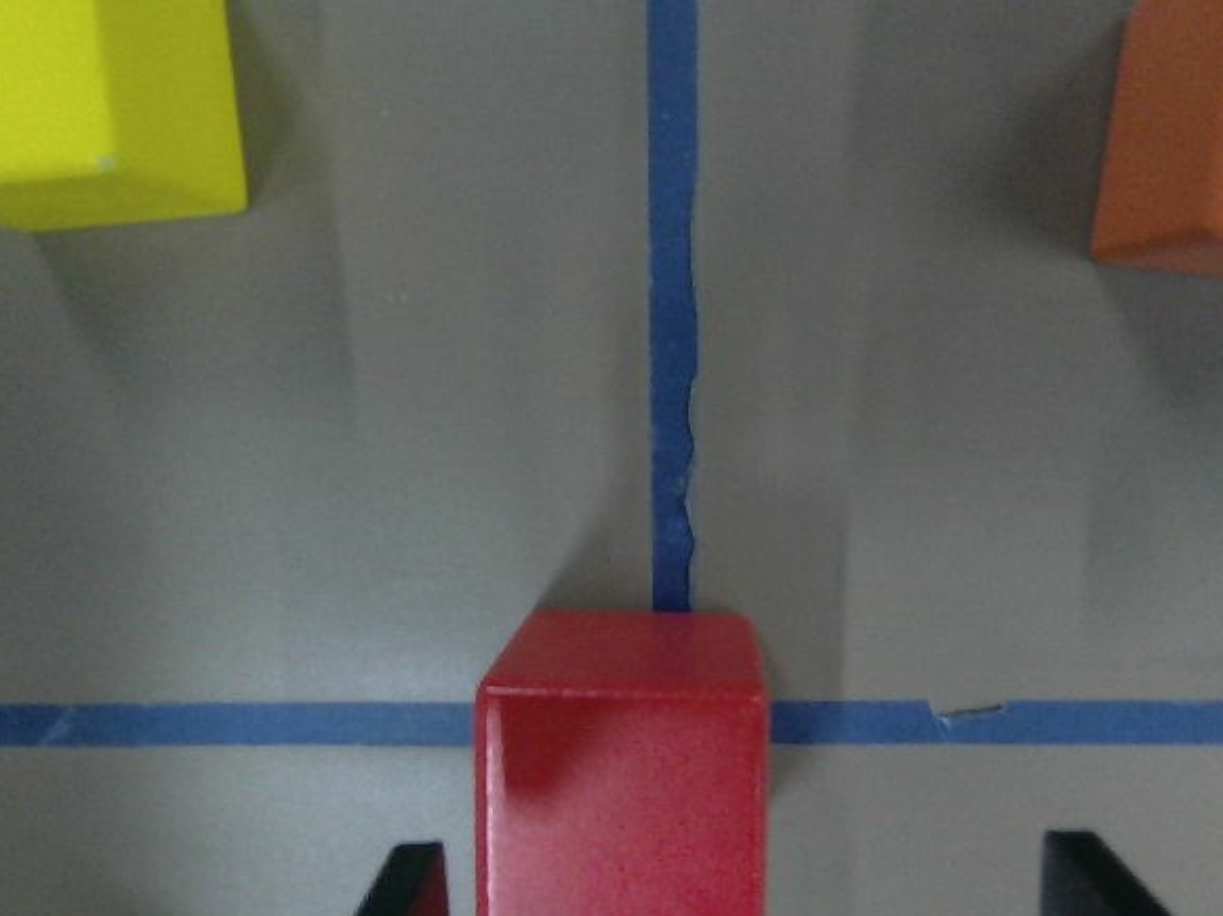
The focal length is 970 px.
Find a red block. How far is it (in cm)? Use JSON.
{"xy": [622, 746], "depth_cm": 16.3}
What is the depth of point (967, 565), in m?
0.204
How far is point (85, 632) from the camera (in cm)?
21.2
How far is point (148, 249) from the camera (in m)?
0.199
